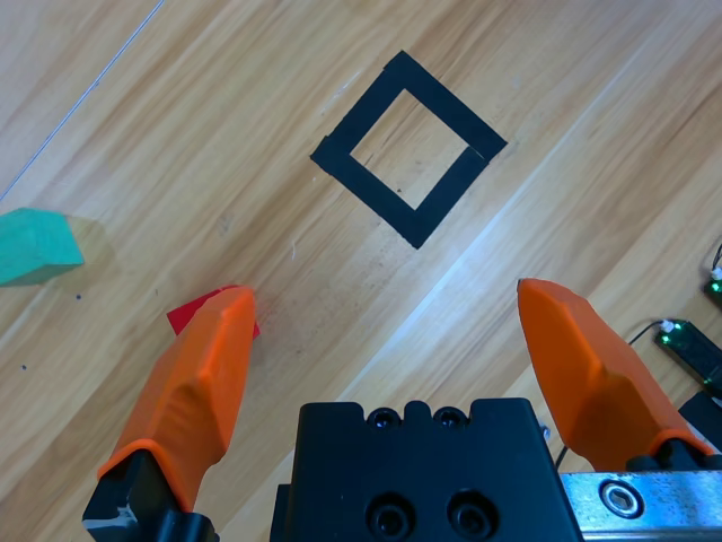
> Checking: how far is the surface at 448,164 from my camera right now in inches?
12.7
> Checking: how far is the surface at 519,175 from my camera right now in inches?
12.7
> Checking: how far is the surface at 141,54 from my camera right now in inches?
12.5
> Checking: how far is the surface at 411,512 from my camera right now in inches?
2.5
> Checking: how far is the surface at 689,107 from my camera right now in inches?
12.6
